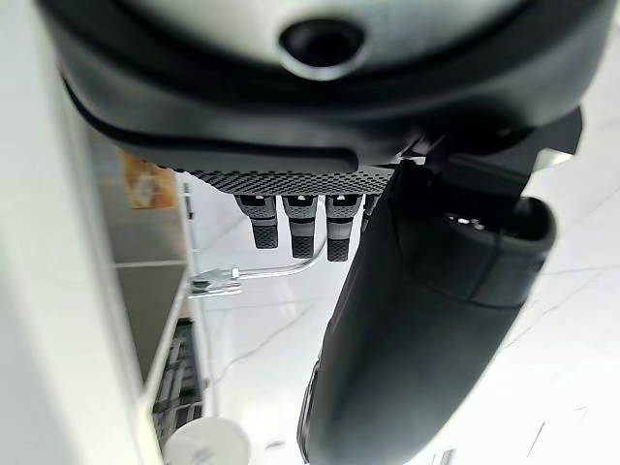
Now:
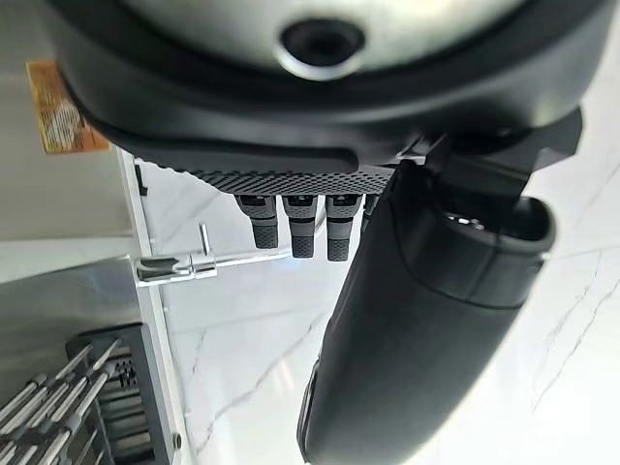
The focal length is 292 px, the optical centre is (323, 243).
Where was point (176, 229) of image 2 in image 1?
[211, 243]
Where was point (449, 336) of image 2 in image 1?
on the gripper
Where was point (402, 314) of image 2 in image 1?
on the gripper
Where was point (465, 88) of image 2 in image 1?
on the gripper
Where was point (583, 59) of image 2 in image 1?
on the gripper
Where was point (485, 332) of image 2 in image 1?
on the gripper
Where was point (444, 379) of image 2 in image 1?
on the gripper
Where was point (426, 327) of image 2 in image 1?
on the gripper
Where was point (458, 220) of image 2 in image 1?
on the gripper
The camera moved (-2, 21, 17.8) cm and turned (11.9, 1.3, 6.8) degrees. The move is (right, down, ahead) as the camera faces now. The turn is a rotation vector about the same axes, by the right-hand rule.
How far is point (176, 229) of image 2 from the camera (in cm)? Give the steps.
Same point in image 1: (211, 243)
Lens distortion: small
With the camera's turn undone = (211, 243) rotated by (-11.9, -1.3, -6.8) degrees = (205, 319)
Disparity in y = 319 - 229 = 90 px
Pixels from centre = 319 - 243 = 76 px
Depth = (focal length * move down - pixels from centre * move ahead) / disparity = (292 * 21 - 76 * 17.8) / 90 = (6132 - 1352.8) / 90 = 4779.2 / 90 = 53.1 cm
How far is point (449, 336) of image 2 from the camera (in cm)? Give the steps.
Same point in image 1: it moves with the camera, so can't triangulate
Depth ~ 6.2 cm
